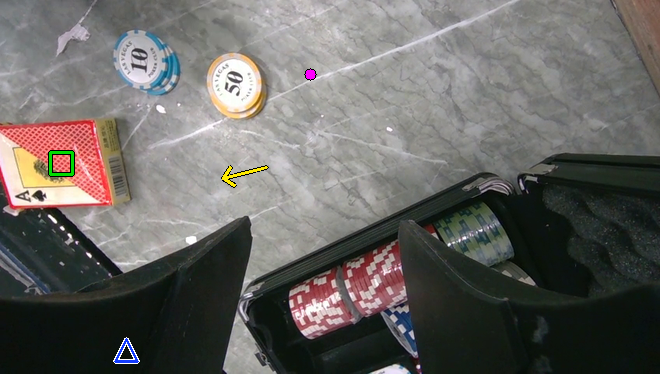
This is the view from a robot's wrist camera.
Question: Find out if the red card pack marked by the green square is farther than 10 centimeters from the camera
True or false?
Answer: True

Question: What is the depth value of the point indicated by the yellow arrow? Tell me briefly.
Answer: That's 26.2 centimeters.

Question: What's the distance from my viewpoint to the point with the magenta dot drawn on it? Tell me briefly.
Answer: Its depth is about 23.6 centimeters.

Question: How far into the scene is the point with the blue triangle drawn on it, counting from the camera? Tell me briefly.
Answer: Estimated at 6.3 centimeters.

